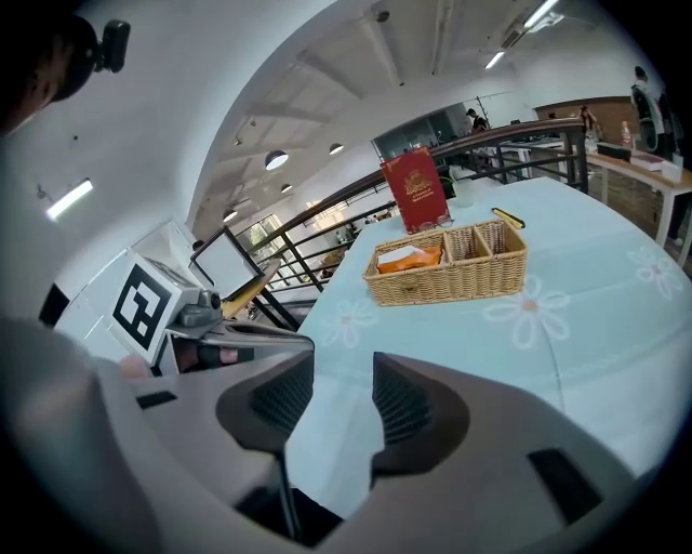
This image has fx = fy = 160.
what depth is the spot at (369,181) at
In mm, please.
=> 982 millimetres
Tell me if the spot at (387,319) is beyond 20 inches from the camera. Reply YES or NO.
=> NO
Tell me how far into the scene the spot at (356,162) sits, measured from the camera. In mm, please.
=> 4989 millimetres
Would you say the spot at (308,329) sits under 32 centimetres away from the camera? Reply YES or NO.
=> NO
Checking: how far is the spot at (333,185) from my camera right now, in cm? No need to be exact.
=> 541 centimetres
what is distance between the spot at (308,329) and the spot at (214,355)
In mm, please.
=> 338 millimetres
